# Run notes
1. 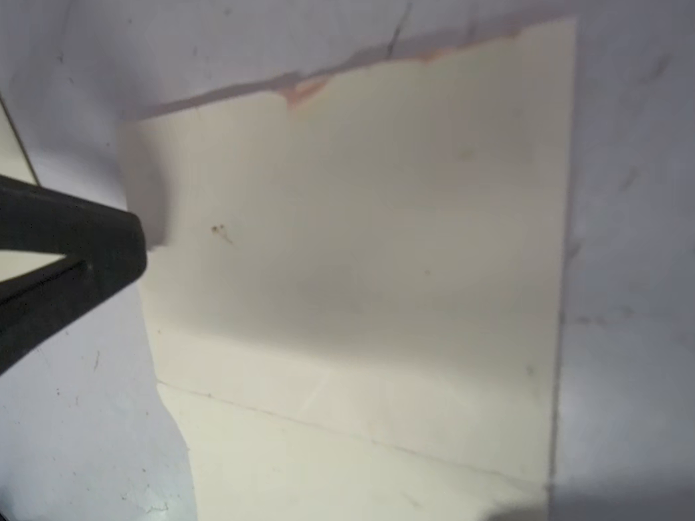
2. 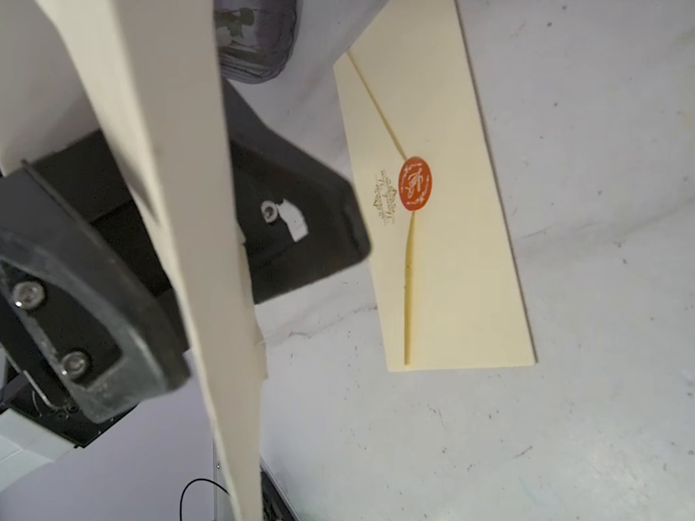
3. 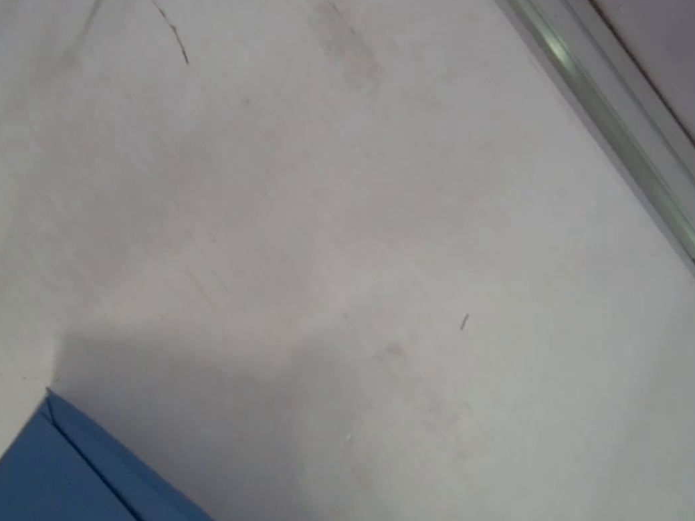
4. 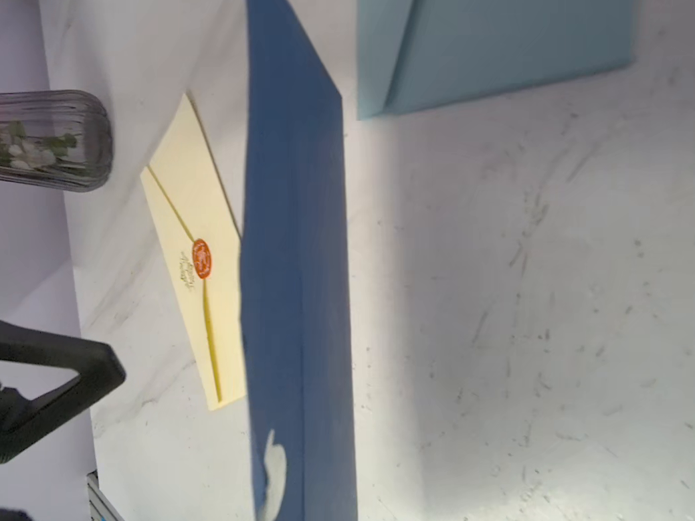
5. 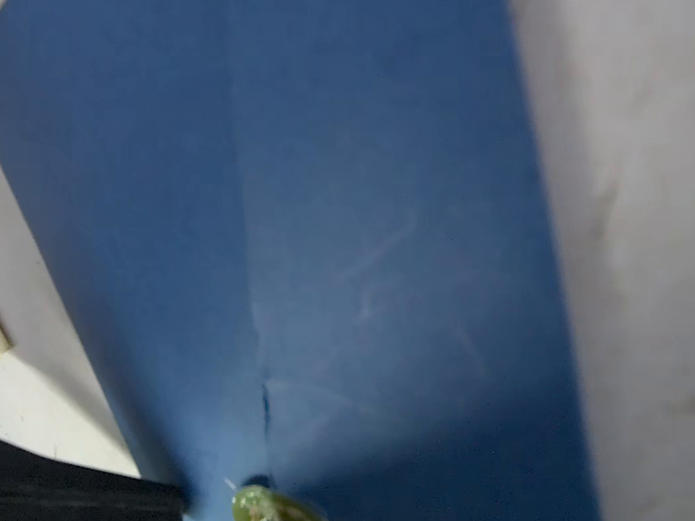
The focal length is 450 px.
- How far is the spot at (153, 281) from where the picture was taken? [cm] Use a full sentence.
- The distance from the camera to the spot at (153, 281) is 8 cm.
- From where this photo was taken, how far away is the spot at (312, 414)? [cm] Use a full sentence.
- The camera depth at the spot at (312, 414) is 8 cm.
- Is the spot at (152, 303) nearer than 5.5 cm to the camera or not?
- No.
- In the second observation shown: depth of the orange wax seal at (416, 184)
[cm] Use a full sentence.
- The orange wax seal at (416, 184) appears at a camera distance of 30 cm.
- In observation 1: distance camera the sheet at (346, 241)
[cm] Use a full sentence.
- The sheet at (346, 241) appears at a camera distance of 10 cm.
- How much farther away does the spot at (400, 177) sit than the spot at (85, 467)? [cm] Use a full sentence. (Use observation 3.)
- The spot at (400, 177) is farther from the camera than the spot at (85, 467) by 4 cm.
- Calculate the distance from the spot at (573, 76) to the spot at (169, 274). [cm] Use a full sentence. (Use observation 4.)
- Between the spot at (573, 76) and the spot at (169, 274), the distance is 34 cm.
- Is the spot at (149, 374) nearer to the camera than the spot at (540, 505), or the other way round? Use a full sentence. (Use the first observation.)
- Of the spot at (540, 505) and the spot at (149, 374), nearest the camera position is the spot at (540, 505).
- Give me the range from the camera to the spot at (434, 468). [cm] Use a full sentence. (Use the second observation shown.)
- Measured from the camera, the spot at (434, 468) is 30 cm away.
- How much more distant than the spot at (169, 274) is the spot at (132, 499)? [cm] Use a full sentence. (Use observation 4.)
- From the camera, the spot at (132, 499) is more distant than the spot at (169, 274) by 13 cm.
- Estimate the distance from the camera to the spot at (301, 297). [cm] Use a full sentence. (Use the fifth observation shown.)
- From the lens, the spot at (301, 297) is about 7 cm away.
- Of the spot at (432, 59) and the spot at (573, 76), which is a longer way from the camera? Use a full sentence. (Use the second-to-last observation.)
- Of the spot at (432, 59) and the spot at (573, 76), the one farther from the camera is the spot at (432, 59).
